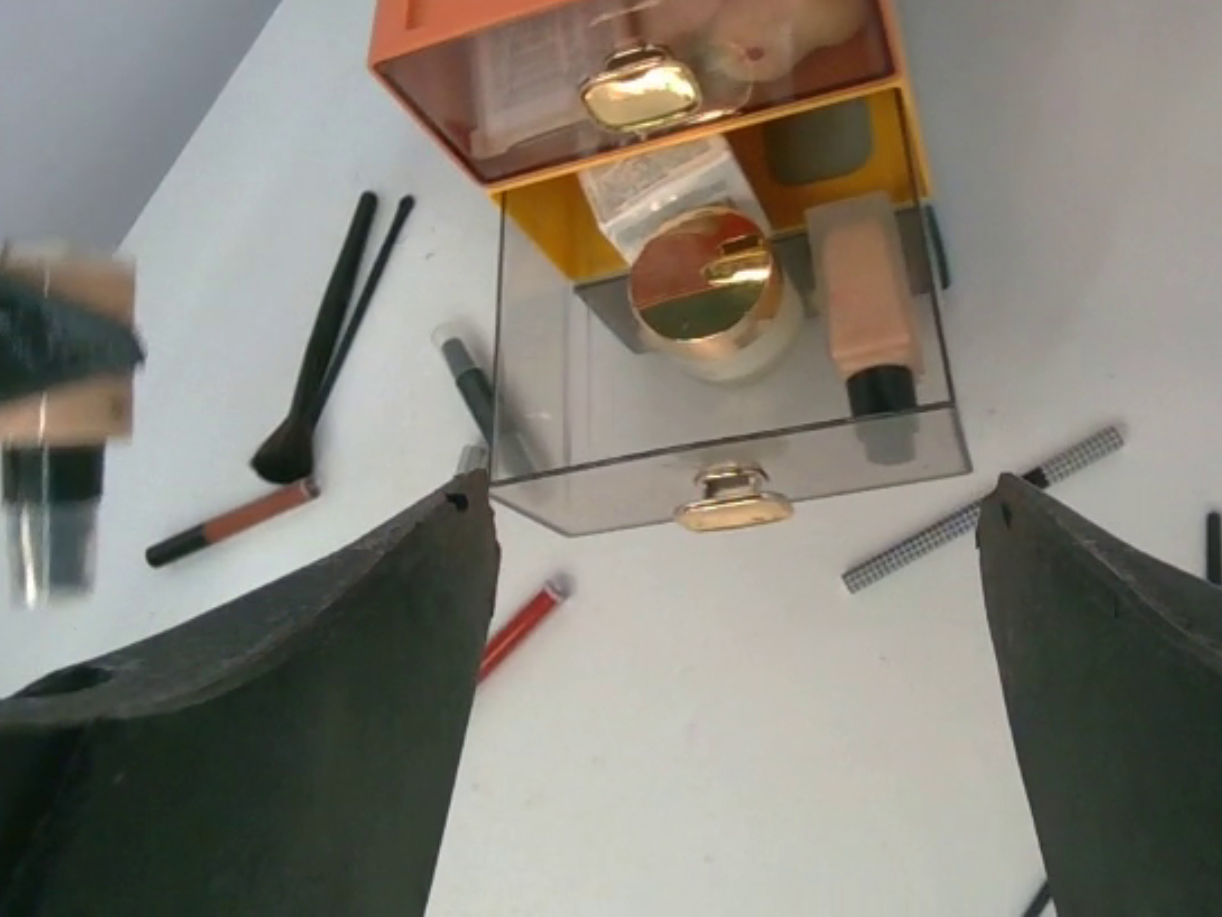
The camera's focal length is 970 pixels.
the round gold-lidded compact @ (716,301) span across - 57 millimeters
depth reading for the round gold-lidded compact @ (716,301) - 355 millimeters
